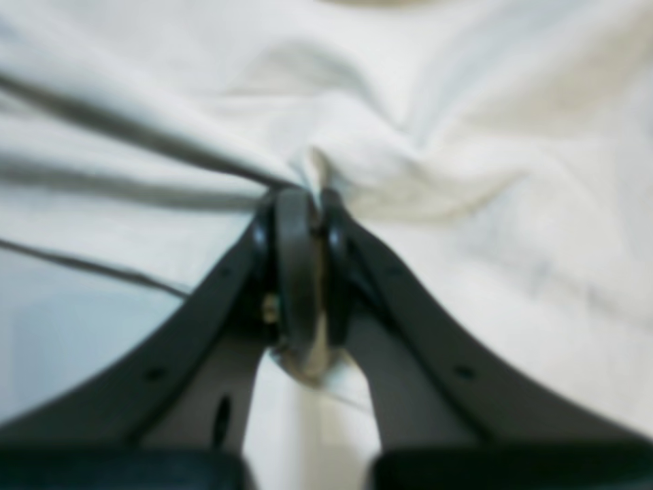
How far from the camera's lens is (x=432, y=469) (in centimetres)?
4.0

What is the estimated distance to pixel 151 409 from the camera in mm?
50

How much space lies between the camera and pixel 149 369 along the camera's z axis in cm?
5.8

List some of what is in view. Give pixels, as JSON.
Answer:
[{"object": "t-shirt", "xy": [489, 203]}]

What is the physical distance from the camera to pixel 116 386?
2.15 inches
